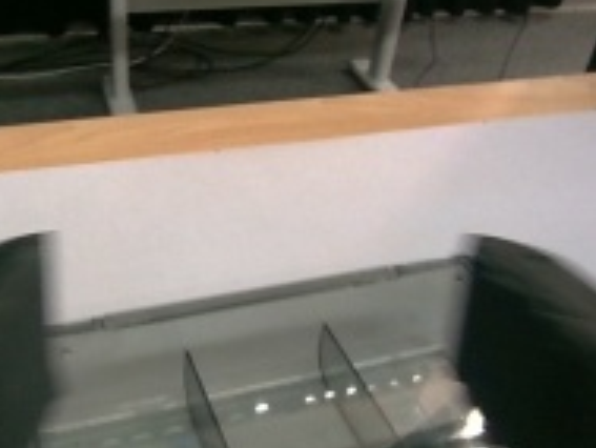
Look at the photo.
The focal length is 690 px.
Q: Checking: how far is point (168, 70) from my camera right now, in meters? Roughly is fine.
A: 1.98 meters
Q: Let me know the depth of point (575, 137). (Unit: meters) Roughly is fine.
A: 0.51 meters
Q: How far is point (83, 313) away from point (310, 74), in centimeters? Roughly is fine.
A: 185 centimeters
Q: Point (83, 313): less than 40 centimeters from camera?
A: Yes
